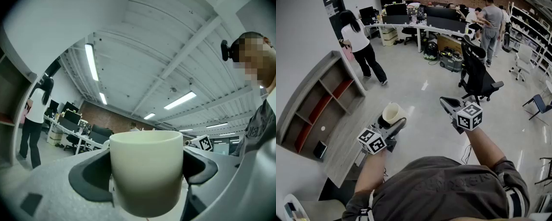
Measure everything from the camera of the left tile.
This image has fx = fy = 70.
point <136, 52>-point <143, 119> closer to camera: point <136, 52>
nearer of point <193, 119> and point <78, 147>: point <78, 147>
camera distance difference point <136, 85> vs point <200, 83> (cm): 104
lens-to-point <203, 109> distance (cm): 218
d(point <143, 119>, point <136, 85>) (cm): 333
